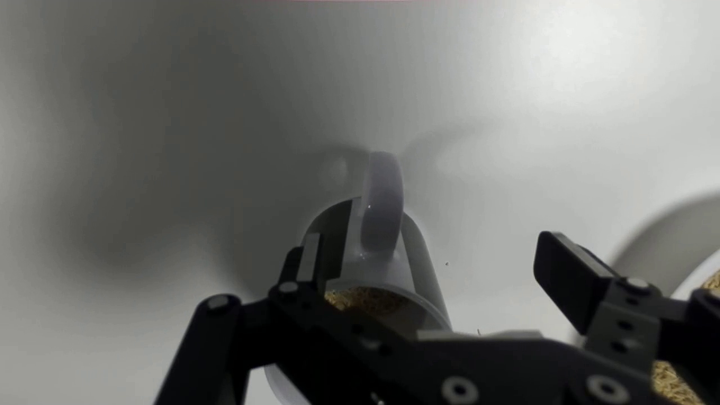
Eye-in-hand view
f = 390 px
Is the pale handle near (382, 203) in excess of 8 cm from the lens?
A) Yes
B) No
A
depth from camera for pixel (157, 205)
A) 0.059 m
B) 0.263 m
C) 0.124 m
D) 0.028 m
B
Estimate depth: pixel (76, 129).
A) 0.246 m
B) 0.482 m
A
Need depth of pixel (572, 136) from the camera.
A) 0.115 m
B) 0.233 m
B
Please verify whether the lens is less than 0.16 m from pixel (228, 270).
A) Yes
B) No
B
